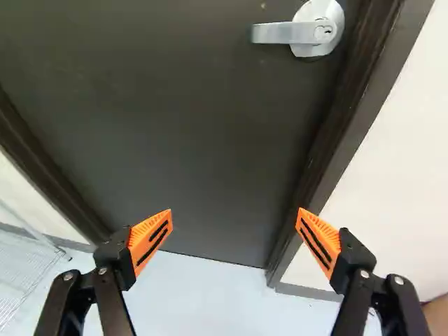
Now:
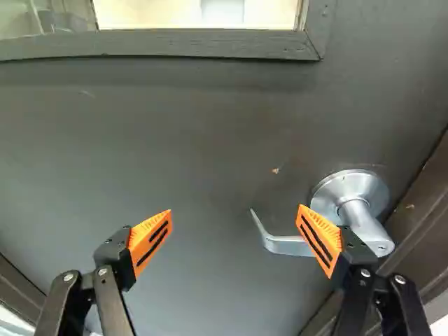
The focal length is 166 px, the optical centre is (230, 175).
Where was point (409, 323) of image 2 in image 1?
on the gripper
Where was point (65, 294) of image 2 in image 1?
on the gripper
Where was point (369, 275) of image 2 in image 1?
on the gripper
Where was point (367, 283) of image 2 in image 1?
on the gripper
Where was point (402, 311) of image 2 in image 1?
on the gripper
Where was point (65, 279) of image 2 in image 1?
on the gripper
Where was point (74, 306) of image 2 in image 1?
on the gripper
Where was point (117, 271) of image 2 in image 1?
on the gripper
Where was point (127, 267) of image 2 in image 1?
on the gripper
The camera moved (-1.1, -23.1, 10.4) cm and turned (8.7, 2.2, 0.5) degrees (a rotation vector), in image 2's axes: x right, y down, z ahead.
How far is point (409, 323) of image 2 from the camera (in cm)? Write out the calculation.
Same point in image 1: it moves with the camera, so can't triangulate
Depth ~ 7.4 cm
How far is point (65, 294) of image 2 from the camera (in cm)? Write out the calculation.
Same point in image 1: it moves with the camera, so can't triangulate
Depth ~ 8.8 cm
